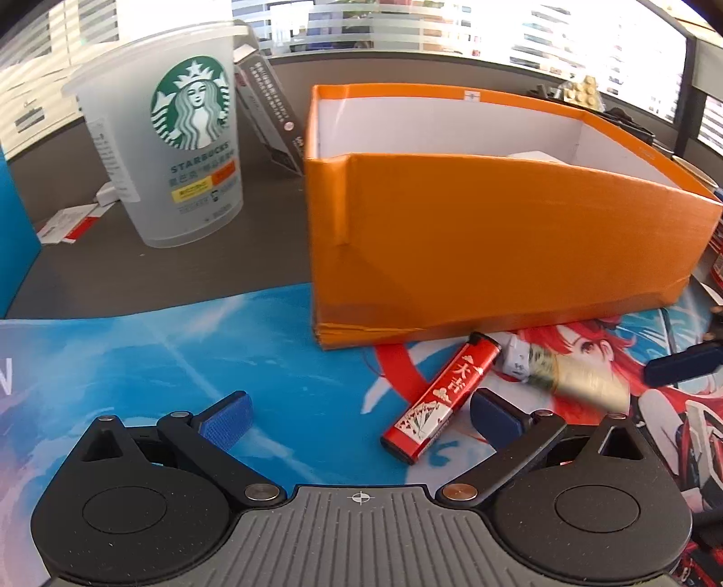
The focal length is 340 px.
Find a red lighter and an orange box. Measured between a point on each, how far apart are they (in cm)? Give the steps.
Red lighter: pixel (441, 398), depth ≈ 14.1 cm
Orange box: pixel (497, 235), depth ≈ 12.8 cm
Difference across the image ≈ 7.2 cm
Depth difference = 14.1 - 12.8 = 1.3 cm
Total distance = √(difference across the image² + depth difference²) = √(7.2² + 1.3²) = 7.3 cm
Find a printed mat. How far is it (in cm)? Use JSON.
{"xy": [136, 361], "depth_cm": 17.0}
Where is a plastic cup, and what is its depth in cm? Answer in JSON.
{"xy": [181, 136], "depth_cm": 19.2}
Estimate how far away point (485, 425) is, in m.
0.124
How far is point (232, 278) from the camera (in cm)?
22.2
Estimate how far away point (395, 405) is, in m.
0.154
